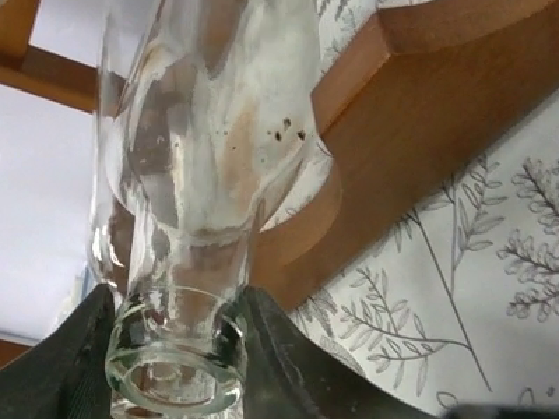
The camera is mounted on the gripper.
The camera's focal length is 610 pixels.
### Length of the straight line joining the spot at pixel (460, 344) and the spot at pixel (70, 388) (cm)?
approx. 9.2 cm

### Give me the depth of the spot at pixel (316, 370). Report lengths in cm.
approx. 9.1 cm

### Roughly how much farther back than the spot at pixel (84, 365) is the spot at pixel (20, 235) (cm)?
approx. 50.5 cm

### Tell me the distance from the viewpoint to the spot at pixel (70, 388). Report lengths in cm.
approx. 8.2 cm

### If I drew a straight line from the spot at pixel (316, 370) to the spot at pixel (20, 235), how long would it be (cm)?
approx. 57.1 cm

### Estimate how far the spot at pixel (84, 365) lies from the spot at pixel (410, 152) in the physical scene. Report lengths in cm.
approx. 9.0 cm

